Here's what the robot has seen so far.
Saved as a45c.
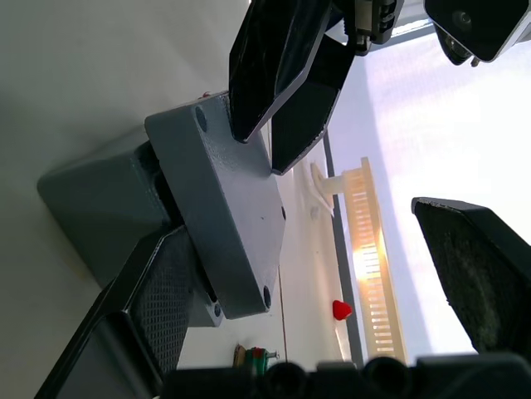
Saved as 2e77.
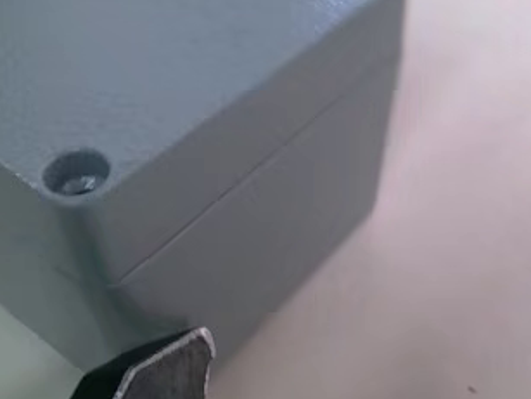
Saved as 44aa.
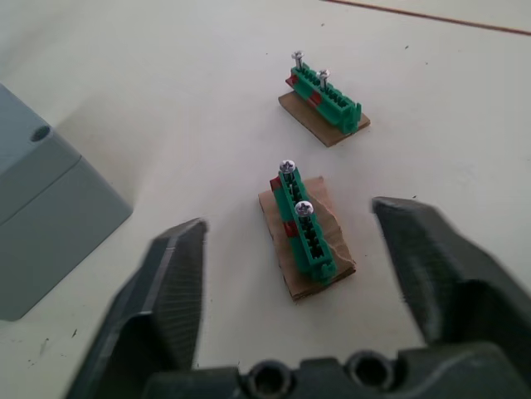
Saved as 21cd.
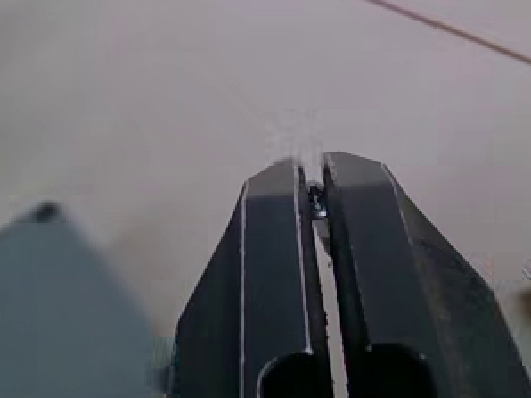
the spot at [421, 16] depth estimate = 32 centimetres.
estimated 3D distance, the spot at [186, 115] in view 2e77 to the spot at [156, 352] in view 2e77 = 3 centimetres.
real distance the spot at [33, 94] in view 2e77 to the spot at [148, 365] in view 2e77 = 4 centimetres.
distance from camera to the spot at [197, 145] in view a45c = 8 centimetres.
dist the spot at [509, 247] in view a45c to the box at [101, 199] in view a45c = 10 centimetres.
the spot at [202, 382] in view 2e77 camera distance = 11 centimetres.
